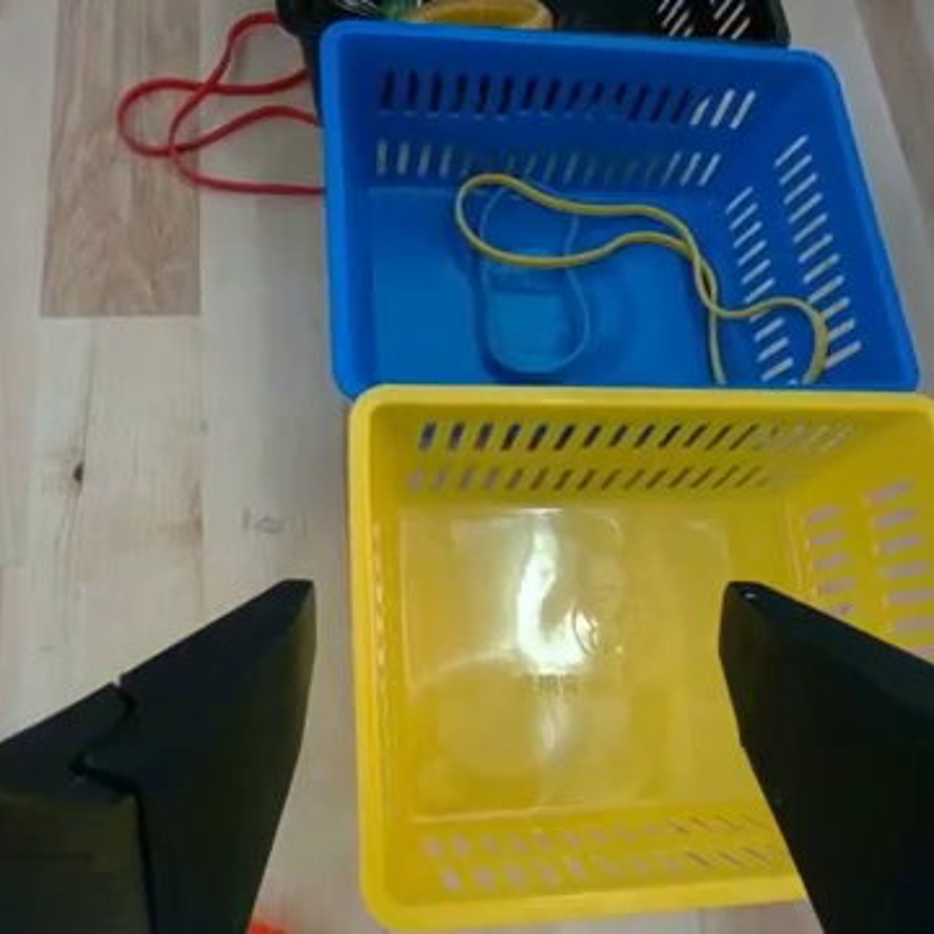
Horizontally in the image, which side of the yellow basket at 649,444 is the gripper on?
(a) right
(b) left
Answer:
b
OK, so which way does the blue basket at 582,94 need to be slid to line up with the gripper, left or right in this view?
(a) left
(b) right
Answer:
a
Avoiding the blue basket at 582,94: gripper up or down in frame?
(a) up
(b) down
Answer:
b
